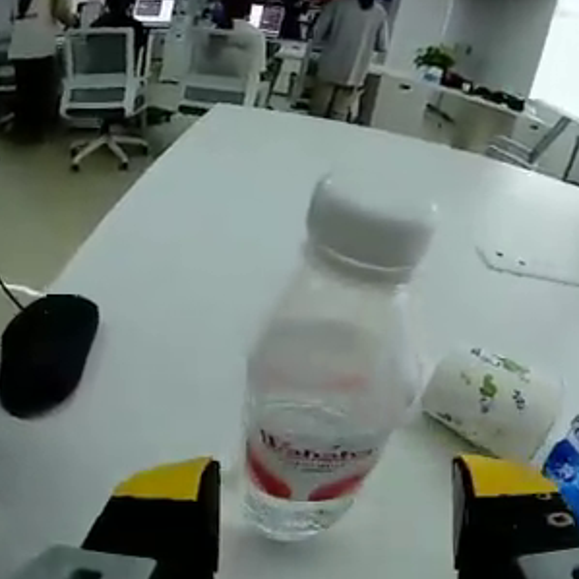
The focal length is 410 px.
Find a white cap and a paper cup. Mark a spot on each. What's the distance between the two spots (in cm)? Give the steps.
White cap: at (366, 221), depth ~ 8.9 cm
Paper cup: at (504, 405), depth ~ 22.1 cm
Offset across the image ~ 12.6 cm
Depth offset = 22.1 - 8.9 = 13.2 cm
Straight-line distance = sqrt(offset across the image**2 + depth offset**2) = sqrt(12.6**2 + 13.2**2) = 18.2 cm
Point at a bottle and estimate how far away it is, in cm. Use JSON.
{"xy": [332, 363], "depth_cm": 10.7}
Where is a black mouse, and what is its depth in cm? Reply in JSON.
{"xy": [47, 337], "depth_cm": 21.5}
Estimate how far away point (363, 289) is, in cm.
9.9
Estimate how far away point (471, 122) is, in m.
3.421
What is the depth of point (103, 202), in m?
1.853
